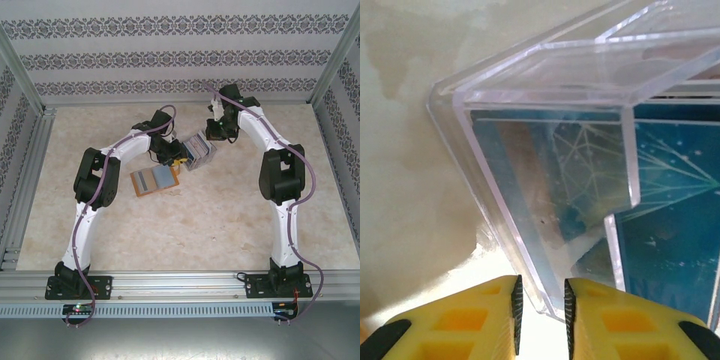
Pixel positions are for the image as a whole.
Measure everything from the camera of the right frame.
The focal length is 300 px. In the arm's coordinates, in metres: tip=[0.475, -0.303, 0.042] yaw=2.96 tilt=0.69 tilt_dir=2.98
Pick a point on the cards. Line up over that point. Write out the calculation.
Cards: at (682, 224)
Going straight down, the gripper lands at: (520, 267)
Offset right in the picture ~ 0.008 m
Offset up in the picture ~ 0.038 m
Picture right, in the arm's axes = (cos(yaw), sin(yaw)) = (cos(2.96), sin(2.96)) = (-0.984, 0.181)
Picture up, in the arm's axes = (-sin(yaw), cos(yaw)) = (-0.181, -0.984)
Move = offset right * picture right + offset up * picture up = 0.008 * (-0.984, 0.181) + 0.038 * (-0.181, -0.984) = (-0.015, -0.036) m
Target = tip + move = (0.475, -0.303) + (-0.015, -0.036) = (0.460, -0.339) m
Distance to move = sqrt((-0.015)**2 + (-0.036)**2) = 0.039 m
Lined up before moving (within 0.02 m)? 0.039 >= 0.02, so no
